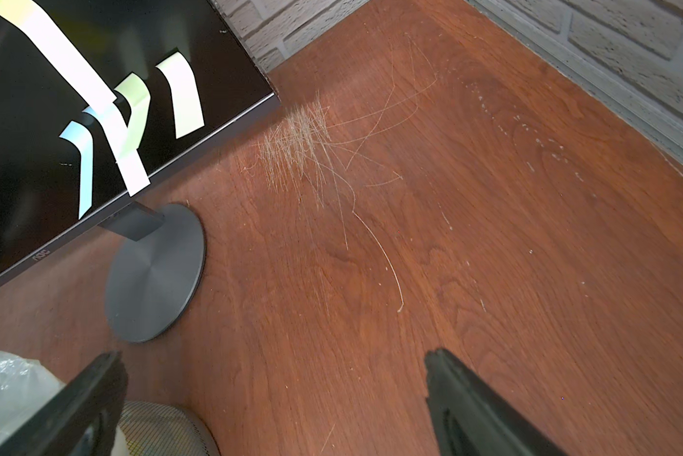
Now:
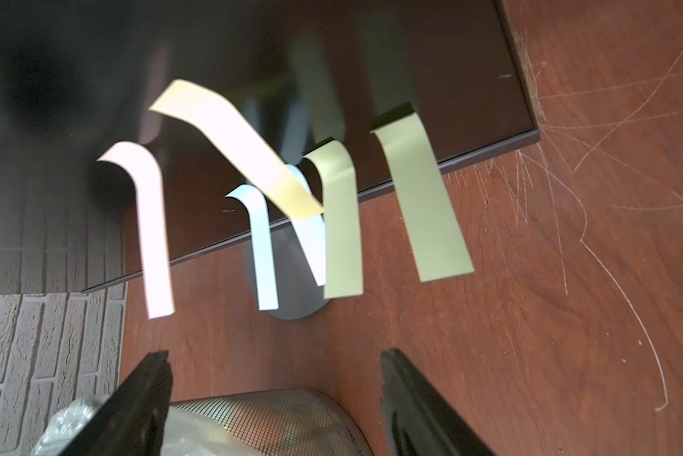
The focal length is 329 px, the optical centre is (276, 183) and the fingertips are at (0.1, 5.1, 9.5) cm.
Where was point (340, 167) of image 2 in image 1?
[141, 97]
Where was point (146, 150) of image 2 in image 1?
out of view
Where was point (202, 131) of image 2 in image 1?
[28, 37]
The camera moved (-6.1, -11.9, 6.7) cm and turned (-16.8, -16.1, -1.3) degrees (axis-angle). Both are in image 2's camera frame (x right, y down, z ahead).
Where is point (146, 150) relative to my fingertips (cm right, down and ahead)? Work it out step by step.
Same point in image 1: out of view, so can't triangulate
Depth by eye ≈ 14.8 cm
Right of the camera = (x - centre x) * depth / focal length = (146 - 276) * 14.8 / 329 = -5.8 cm
Down from the camera = (y - centre y) * depth / focal length = (150 - 183) * 14.8 / 329 = -1.5 cm
Offset = (right, down, depth) - fingertips = (-5.8, -1.5, 14.8) - (0.1, 5.1, 9.5) = (-5.9, -6.6, 5.3) cm
Would closing now pinch that exact spot? no
